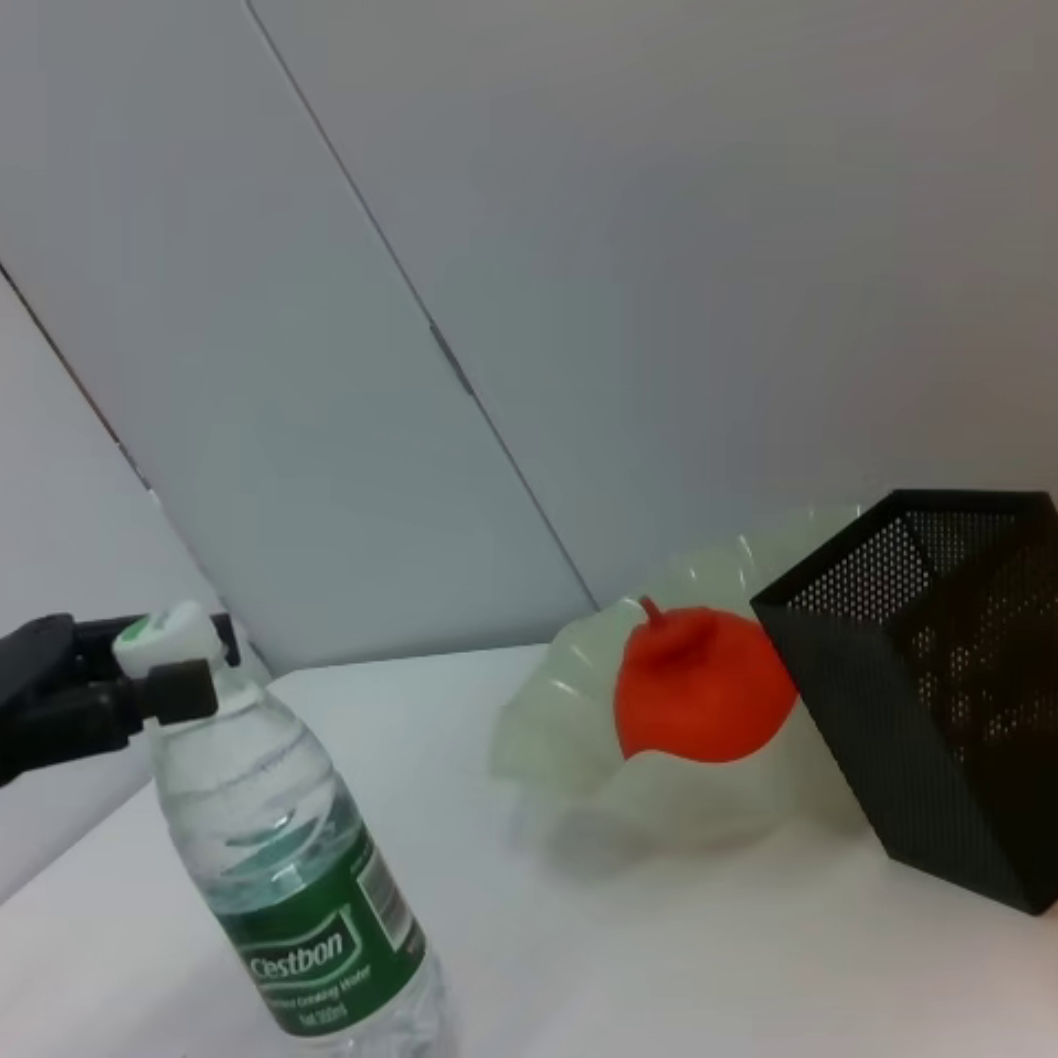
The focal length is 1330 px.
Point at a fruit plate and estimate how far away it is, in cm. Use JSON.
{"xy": [554, 732], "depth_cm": 61.8}
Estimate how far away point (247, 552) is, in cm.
104.4
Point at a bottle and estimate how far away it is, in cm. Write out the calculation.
Position in the image: (285, 865)
Opposite edges: (199, 887), (355, 805)
Size in pixels = sqrt((355 - 199)^2 + (887 - 805)^2) = 176 px
Actual size: about 5.8 cm
Distance from the camera = focal length * actual size / size in pixels = 1330 * 5.8 / 176 = 43.8 cm
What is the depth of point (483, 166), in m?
0.68
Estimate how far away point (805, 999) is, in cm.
43.1
